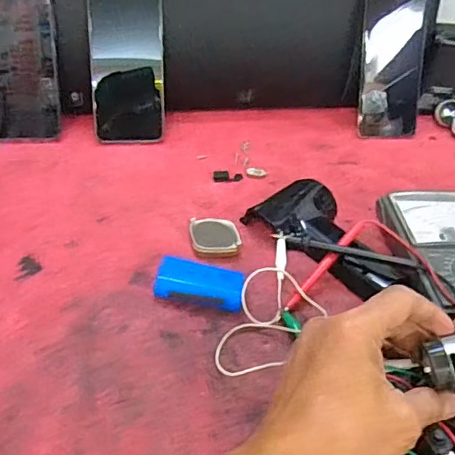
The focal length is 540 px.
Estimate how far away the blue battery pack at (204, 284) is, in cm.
40.5
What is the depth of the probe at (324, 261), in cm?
43.1
